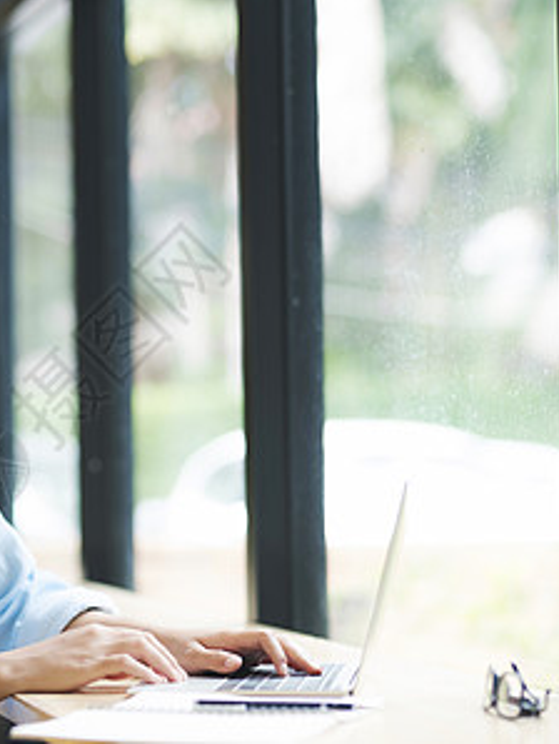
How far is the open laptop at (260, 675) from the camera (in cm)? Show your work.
Edge pixels: (143, 692), (409, 484)
True size ≈ 39.5 cm
Size in the image = √((409 − 143)² + (692 − 484)²) = 338 px
Focal length ≈ 1410 px
Distance from the camera = focal length × true size / size in the image = 1410 × 39.5 / 338 = 164.8 cm
